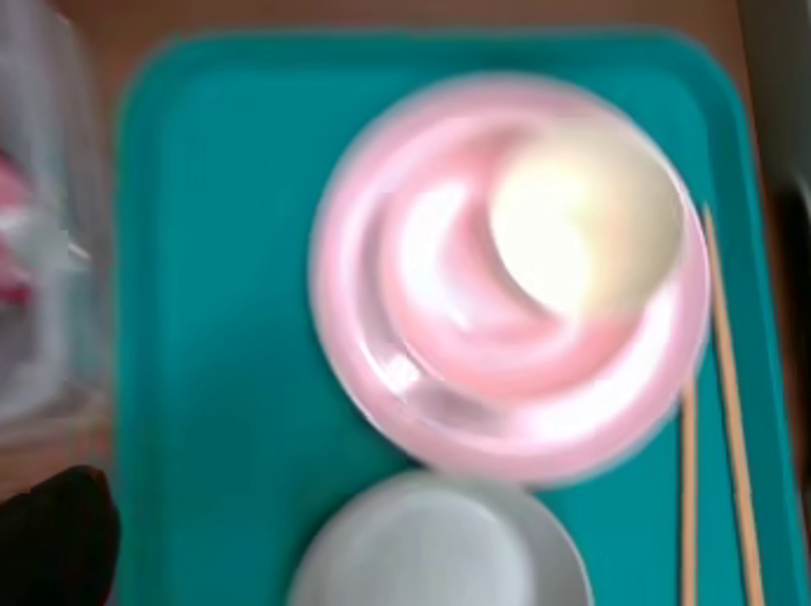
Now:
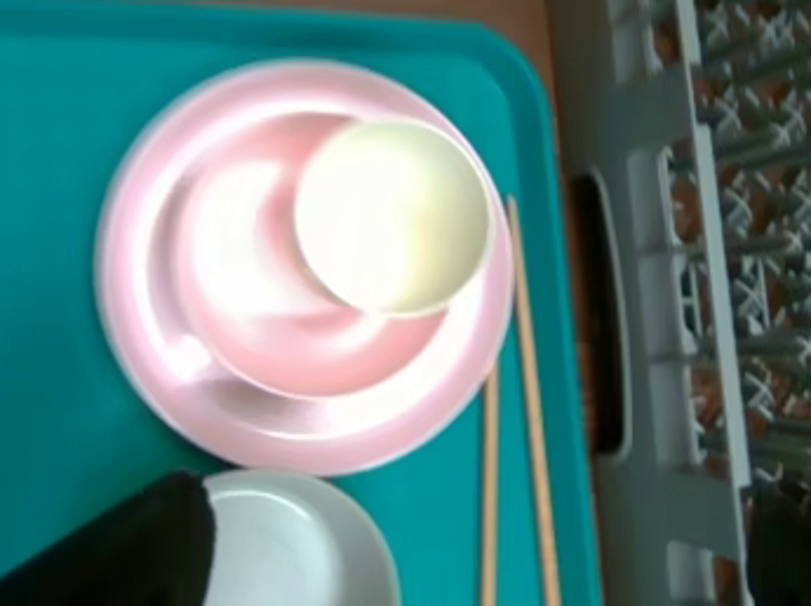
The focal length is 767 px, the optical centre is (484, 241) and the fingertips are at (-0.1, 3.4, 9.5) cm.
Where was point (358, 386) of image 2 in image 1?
[554, 390]
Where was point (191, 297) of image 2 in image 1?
[396, 307]
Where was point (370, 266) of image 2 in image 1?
[566, 270]
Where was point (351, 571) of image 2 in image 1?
[543, 582]
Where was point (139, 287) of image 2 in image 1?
[348, 299]
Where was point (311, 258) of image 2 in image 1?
[510, 262]
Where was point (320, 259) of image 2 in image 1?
[519, 263]
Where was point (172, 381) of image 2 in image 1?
[379, 388]
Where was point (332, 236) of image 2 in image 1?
[529, 241]
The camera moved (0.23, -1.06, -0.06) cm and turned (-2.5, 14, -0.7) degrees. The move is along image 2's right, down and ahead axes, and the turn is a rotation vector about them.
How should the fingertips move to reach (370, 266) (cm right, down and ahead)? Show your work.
In image 1: (566, 270)
Lens distortion: small
Without the rotation = (566, 270) rotated by (2.5, -14, 0.7) degrees = (377, 236)
Shift in y = 236 - 266 = -30 px
Pixels from centre = 236 - 241 = -5 px
Depth = (focal length * move down - pixels from centre * move ahead) / shift = (767 * (-1.06) - (-5) * (-0.06)) / (-30) = (-813.02 - 0.3) / (-30) = -813.32 / (-30) = 27.1 cm
Right of the camera = (x - centre x) * depth / focal length = (370 - 484) * 27.1 / 767 = -4.0 cm
Down from the camera = (y - centre y) * depth / focal length = (266 - 241) * 27.1 / 767 = 0.9 cm
Offset = (right, down, depth) - fingertips = (-4.0, 0.9, 27.1) - (-0.1, 3.4, 9.5) = (-3.9, -2.5, 17.6) cm
If I closed now, would that point be between the fingertips? no
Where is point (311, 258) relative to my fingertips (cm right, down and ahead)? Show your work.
In image 1: (510, 262)
Lens distortion: small
Without the rotation = (510, 262) rotated by (2.5, -14, 0.7) degrees = (320, 228)
Shift in y = 228 - 258 = -30 px
Pixels from centre = 228 - 241 = -13 px
Depth = (focal length * move down - pixels from centre * move ahead) / shift = (767 * (-1.06) - (-13) * (-0.06)) / (-30) = (-813.02 - 0.78) / (-30) = -813.8 / (-30) = 27.1 cm
Right of the camera = (x - centre x) * depth / focal length = (311 - 484) * 27.1 / 767 = -6.1 cm
Down from the camera = (y - centre y) * depth / focal length = (258 - 241) * 27.1 / 767 = 0.6 cm
Offset = (right, down, depth) - fingertips = (-6.1, 0.6, 27.1) - (-0.1, 3.4, 9.5) = (-6.0, -2.8, 17.6) cm
If I closed now, would that point be between the fingertips? no
